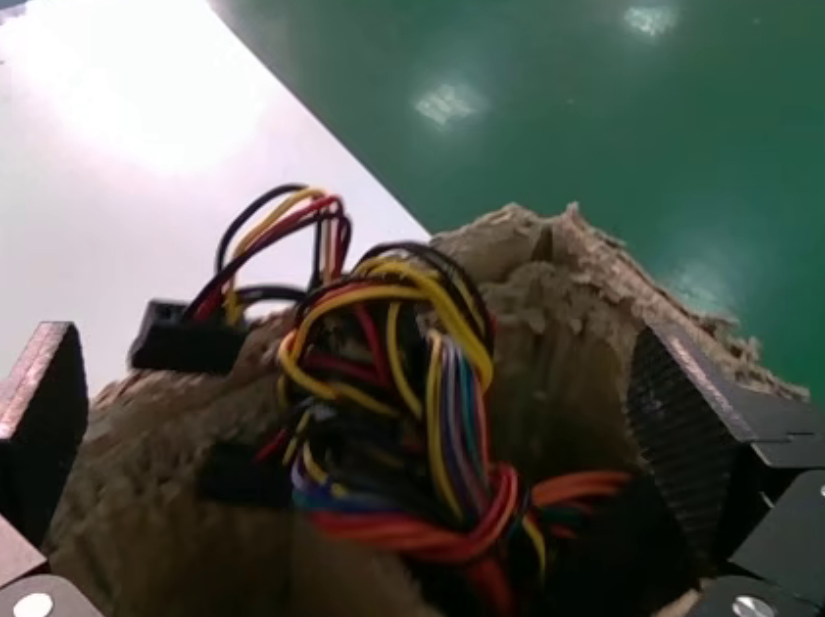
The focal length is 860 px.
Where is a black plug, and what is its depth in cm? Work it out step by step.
Position in the image: (181, 345)
Edge pixels: (139, 333), (243, 343)
Apparent span = √((243 − 139)² + (343 − 333)²) = 104 px
True span ≈ 2.4 cm
Distance from the camera = focal length × true span ÷ apparent span = 860 × 2.4 ÷ 104 = 19.8 cm
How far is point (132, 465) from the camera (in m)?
0.199
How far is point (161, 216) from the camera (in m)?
0.646
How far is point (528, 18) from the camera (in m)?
2.140
